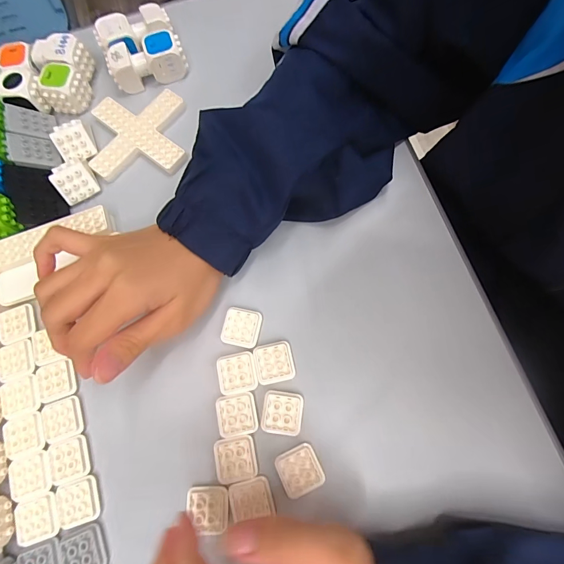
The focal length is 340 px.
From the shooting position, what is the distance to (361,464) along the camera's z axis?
0.233 metres

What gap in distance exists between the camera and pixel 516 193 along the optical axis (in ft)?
0.780

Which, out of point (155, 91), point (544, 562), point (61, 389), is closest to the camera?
point (544, 562)

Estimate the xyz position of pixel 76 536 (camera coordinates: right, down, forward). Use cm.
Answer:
(-13.6, 16.9, 22.7)

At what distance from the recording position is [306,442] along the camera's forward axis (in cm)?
23.7

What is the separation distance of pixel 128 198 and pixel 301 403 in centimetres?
22.7

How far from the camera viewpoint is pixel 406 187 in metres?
0.294

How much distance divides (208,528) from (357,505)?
9.8 cm

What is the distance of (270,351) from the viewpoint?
0.251 meters

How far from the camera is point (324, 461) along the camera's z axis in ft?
0.766

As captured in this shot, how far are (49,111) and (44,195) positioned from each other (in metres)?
0.098

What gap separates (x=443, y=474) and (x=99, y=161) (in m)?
0.368

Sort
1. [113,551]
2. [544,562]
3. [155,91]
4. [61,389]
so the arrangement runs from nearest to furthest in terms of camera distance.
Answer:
1. [544,562]
2. [113,551]
3. [61,389]
4. [155,91]

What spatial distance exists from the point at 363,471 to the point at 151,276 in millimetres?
190

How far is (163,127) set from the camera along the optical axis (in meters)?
0.315

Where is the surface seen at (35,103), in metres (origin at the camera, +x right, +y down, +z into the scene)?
(-0.225, -0.163, 0.312)

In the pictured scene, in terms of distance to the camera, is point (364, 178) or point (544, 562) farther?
point (364, 178)

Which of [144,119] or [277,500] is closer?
[277,500]

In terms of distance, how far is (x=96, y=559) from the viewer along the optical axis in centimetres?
22.2

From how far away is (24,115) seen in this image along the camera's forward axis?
304mm

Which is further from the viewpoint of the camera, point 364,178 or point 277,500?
point 364,178

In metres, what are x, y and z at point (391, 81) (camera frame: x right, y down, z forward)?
(0.084, -0.153, 0.261)

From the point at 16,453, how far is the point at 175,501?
0.388 feet
